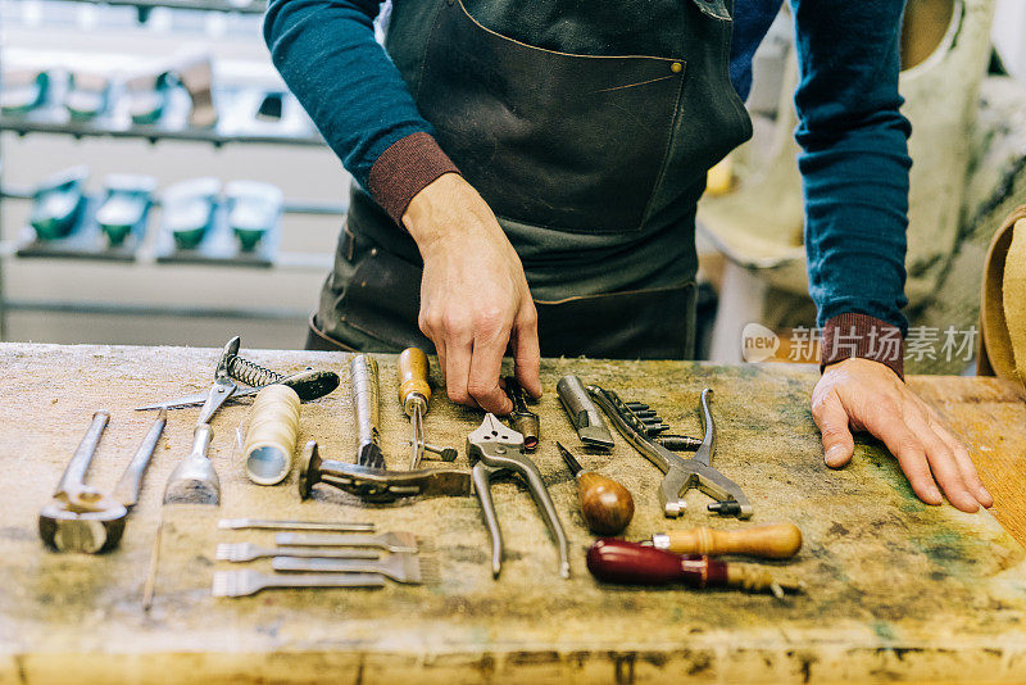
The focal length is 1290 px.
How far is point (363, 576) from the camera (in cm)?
75.5
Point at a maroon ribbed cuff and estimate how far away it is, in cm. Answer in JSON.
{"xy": [407, 172], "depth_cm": 95.9}
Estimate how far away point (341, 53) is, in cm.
99.7
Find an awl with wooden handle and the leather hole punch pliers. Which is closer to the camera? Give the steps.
Awl with wooden handle: at (677, 568), depth ≈ 76.7 cm
Leather hole punch pliers: at (676, 463), depth ≈ 88.9 cm
Comparison: 76.7 < 88.9
Closer: awl with wooden handle
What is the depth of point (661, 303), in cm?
117.3
